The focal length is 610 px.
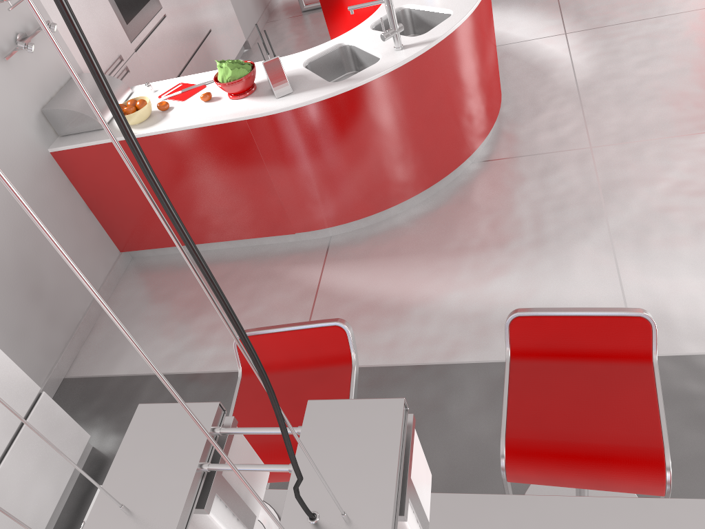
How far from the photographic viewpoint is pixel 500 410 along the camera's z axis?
8.18 feet

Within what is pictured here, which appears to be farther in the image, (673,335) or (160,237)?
(160,237)

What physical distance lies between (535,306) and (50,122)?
2.76 meters

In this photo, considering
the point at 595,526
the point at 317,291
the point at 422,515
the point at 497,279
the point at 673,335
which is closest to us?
the point at 422,515

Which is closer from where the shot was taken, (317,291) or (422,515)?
(422,515)

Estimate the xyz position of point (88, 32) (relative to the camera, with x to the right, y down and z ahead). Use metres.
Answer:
(-1.63, -1.43, 3.77)

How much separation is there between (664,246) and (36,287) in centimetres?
316

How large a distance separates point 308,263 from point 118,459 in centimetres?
285

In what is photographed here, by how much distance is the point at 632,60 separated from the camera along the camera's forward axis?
409cm

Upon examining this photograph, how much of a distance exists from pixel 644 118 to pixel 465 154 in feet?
3.56

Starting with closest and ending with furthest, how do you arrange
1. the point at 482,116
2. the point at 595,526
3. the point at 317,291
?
1. the point at 595,526
2. the point at 317,291
3. the point at 482,116

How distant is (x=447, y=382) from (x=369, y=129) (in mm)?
1342

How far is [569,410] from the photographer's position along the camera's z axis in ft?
5.28

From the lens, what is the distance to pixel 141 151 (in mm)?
268

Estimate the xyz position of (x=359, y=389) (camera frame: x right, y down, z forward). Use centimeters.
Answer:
(3, 56, 275)

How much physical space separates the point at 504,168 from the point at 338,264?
1.16 m

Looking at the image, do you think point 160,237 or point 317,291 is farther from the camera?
point 160,237

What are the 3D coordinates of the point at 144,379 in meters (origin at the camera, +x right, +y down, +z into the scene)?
(-1.07, 0.60, 3.15)

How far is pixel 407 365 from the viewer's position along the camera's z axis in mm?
2779

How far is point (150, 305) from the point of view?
3573 mm

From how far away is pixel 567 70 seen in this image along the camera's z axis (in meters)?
4.22

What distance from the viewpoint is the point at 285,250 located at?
11.9 ft

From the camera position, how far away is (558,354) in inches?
68.1
